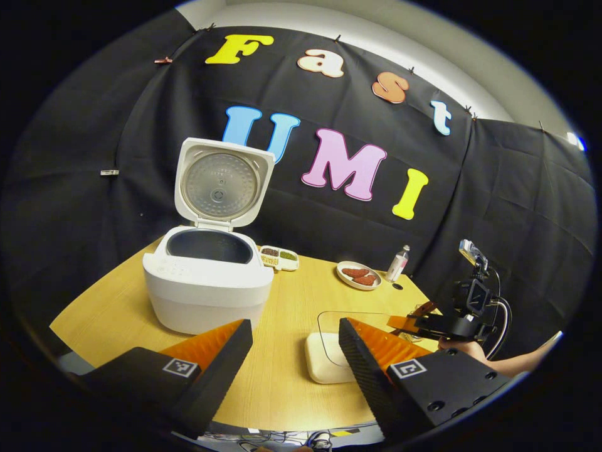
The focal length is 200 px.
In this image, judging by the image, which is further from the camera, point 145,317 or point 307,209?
point 307,209

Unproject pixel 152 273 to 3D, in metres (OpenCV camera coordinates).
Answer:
(-0.223, 0.080, 0.232)

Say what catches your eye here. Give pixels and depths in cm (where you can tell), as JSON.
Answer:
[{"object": "white rice cooker", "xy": [207, 292], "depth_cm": 26.4}, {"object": "table", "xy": [292, 389]}, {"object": "dark inner pot", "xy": [207, 245], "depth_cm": 49.4}]

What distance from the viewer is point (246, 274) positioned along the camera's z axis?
0.310 metres

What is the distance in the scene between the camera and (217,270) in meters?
0.295

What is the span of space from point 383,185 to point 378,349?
0.911 metres

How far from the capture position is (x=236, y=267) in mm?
319

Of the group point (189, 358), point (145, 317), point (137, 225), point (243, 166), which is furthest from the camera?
point (137, 225)

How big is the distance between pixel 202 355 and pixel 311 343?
359 millimetres

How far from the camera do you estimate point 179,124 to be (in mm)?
670

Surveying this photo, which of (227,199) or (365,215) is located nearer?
(227,199)

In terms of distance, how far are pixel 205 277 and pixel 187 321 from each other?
4.58 inches

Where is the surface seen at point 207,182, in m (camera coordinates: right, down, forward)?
(-0.238, -0.126, 0.461)

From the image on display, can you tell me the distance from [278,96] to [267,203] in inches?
21.63

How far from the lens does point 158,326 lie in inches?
11.20

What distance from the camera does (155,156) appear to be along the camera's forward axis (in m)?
0.689

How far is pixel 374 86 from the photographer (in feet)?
2.275

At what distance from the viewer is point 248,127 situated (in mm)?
732
